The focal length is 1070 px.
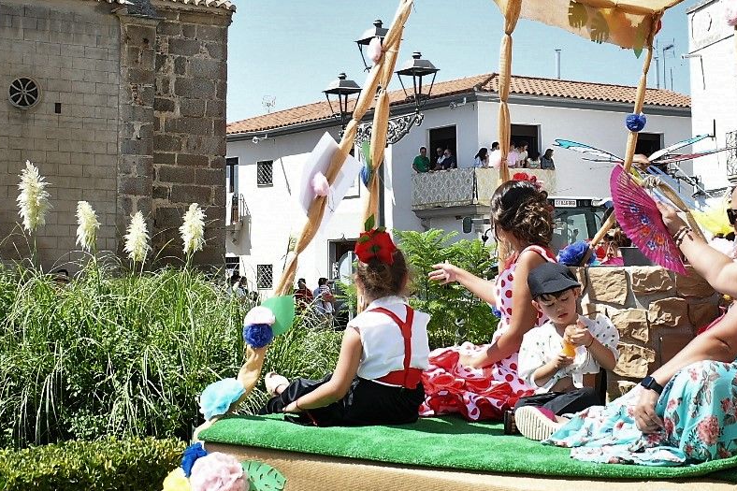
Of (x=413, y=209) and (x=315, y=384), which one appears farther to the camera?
(x=413, y=209)

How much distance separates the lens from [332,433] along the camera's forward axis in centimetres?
389

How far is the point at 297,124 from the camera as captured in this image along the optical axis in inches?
1387

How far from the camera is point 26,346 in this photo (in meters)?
6.19

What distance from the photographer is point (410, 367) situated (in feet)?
14.1

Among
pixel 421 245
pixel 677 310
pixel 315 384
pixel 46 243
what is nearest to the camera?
pixel 315 384

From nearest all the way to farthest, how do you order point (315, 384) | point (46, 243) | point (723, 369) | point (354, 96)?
1. point (723, 369)
2. point (315, 384)
3. point (354, 96)
4. point (46, 243)

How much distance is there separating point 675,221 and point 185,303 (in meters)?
3.48

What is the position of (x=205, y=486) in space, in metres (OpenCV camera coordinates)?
(-0.59, 0.87, 3.95)

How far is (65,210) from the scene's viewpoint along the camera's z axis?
20336mm

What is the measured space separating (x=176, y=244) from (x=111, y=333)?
14.8 metres

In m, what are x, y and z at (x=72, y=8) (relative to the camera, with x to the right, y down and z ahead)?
(-5.65, -4.52, 20.21)

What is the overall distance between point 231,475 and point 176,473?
0.39 m

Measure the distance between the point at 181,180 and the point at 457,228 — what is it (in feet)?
41.6

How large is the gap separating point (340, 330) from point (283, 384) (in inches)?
118

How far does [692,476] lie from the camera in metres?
3.03

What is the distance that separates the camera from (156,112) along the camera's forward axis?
2115 centimetres

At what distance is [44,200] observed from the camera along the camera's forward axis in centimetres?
1053

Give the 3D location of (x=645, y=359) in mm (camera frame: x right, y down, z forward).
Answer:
(1365, 558, 5289)

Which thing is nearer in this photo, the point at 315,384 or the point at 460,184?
the point at 315,384

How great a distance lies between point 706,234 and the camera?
217 inches

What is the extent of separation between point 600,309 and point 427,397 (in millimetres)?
1148

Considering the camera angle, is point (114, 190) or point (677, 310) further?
point (114, 190)
